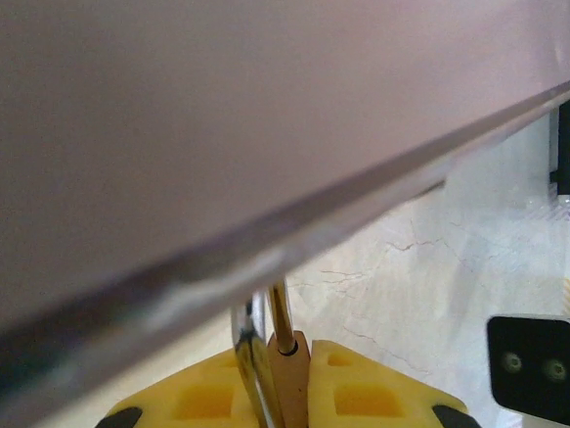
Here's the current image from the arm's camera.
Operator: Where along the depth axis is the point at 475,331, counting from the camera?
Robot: 29.5 cm
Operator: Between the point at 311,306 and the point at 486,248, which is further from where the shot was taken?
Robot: The point at 486,248
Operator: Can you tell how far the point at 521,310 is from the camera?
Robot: 38.2 cm
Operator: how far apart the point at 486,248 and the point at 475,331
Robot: 6.6 cm
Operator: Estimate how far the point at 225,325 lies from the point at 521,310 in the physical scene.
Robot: 36.5 cm
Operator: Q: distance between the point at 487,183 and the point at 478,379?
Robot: 15.6 cm
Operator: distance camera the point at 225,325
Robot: 13.1 cm
